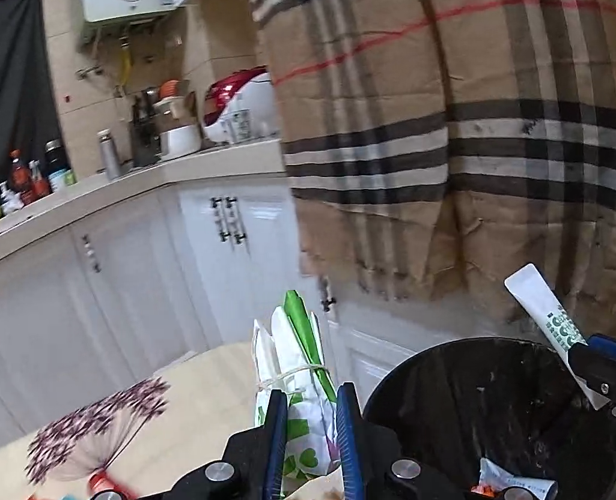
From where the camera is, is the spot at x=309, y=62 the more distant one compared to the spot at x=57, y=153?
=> Nope
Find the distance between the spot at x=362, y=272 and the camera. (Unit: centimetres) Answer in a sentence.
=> The camera is separated from the spot at x=362, y=272 by 55.8cm.
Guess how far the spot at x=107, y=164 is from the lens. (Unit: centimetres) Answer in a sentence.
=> The scene depth at the spot at x=107, y=164 is 133.0cm.
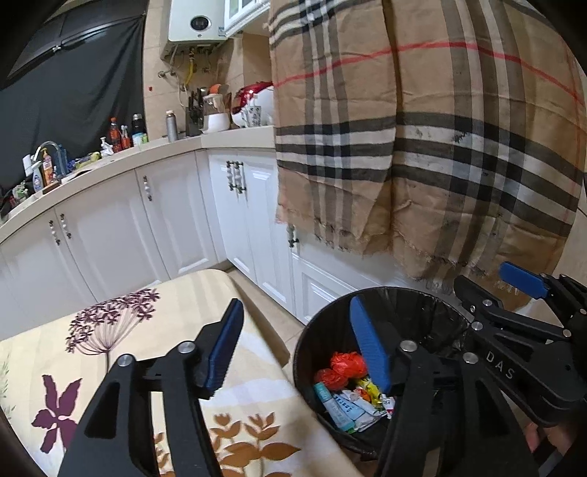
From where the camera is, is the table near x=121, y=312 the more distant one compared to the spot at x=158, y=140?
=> Nope
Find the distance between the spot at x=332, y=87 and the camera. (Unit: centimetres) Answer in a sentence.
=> The camera is separated from the spot at x=332, y=87 by 30.4cm.
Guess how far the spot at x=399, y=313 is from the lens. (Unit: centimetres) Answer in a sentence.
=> The scene depth at the spot at x=399, y=313 is 34.6cm.
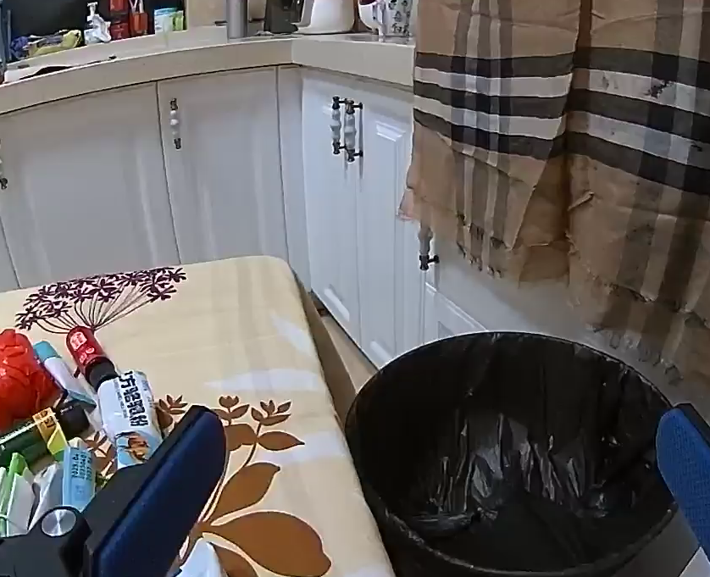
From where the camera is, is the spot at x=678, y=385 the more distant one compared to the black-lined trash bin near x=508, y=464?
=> Nope
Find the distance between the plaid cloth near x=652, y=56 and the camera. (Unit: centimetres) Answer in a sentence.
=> The camera is separated from the plaid cloth near x=652, y=56 by 32.1cm.
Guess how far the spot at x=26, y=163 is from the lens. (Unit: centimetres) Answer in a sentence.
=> The scene depth at the spot at x=26, y=163 is 100.0cm.
